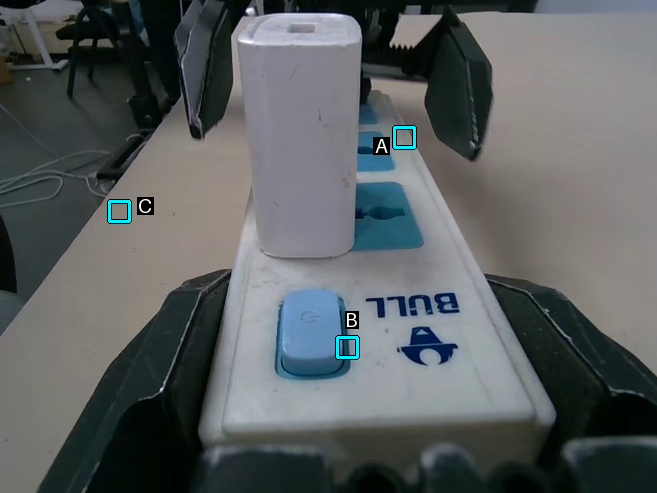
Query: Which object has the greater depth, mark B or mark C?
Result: mark C
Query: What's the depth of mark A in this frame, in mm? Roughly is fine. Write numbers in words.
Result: one hundred fifty-two millimetres
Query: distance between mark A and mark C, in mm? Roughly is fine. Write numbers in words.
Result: one hundred thirty-four millimetres
